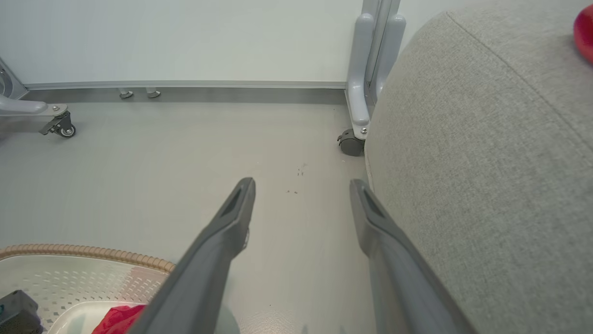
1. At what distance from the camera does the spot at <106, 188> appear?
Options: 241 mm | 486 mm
486 mm
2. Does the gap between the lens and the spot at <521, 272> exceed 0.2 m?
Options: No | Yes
No
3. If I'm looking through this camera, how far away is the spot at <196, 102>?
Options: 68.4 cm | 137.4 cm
68.4 cm
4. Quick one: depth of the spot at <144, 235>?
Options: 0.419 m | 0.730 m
0.419 m
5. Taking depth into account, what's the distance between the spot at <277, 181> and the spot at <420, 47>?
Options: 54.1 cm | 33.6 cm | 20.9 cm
33.6 cm
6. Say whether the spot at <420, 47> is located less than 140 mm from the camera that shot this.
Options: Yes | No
No
